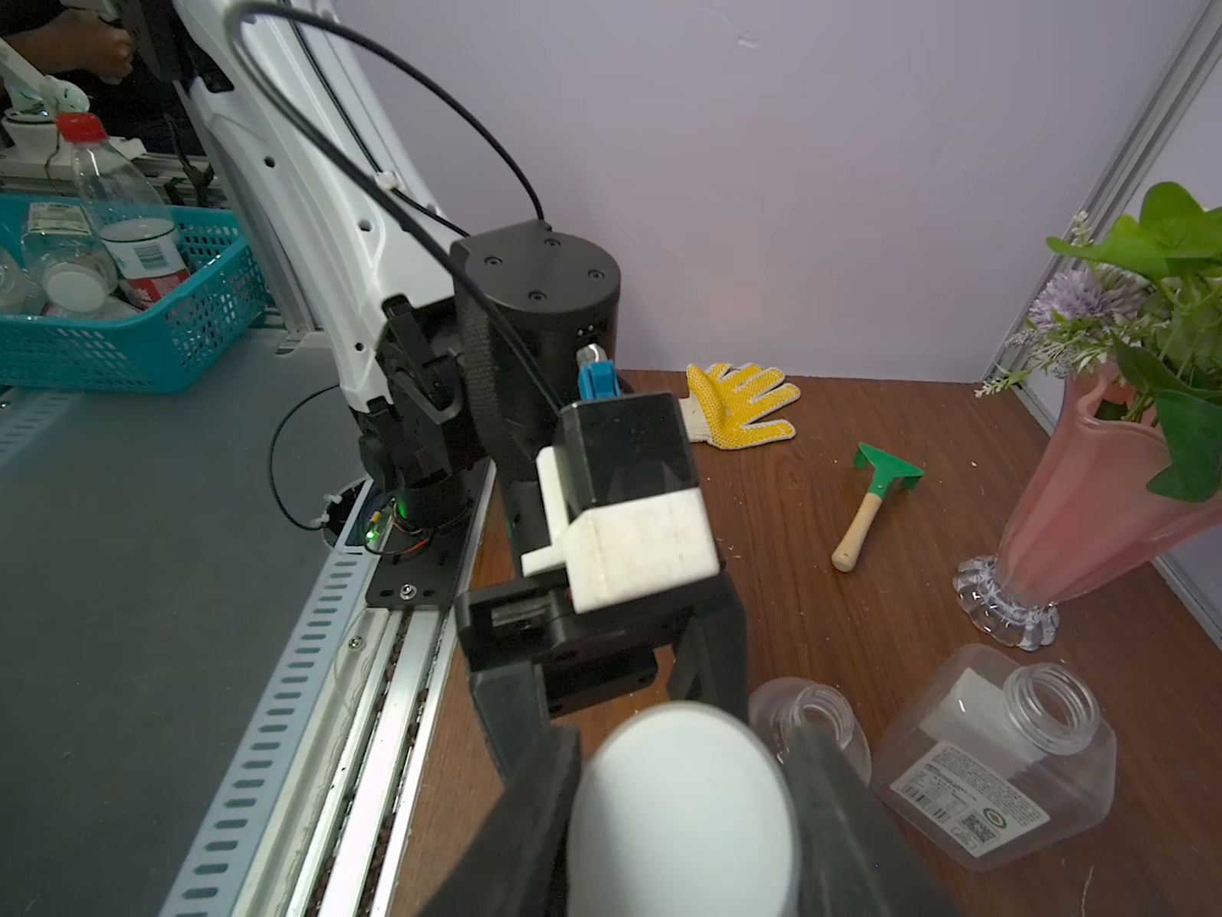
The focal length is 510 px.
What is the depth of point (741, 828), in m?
0.075
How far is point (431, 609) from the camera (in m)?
0.450
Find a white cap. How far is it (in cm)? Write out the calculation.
Pixel: (684, 829)
Edges: (573, 809), (792, 809)
Apparent size = 792 - 573 = 219 px
Real size ≈ 3.3 cm
Distance from the camera = focal length × real size / apparent size = 510 × 3.3 / 219 = 7.7 cm
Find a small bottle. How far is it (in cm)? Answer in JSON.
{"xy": [995, 756], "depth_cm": 28.3}
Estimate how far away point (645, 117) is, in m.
0.558
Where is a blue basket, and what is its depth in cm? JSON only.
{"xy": [150, 351], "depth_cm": 56.7}
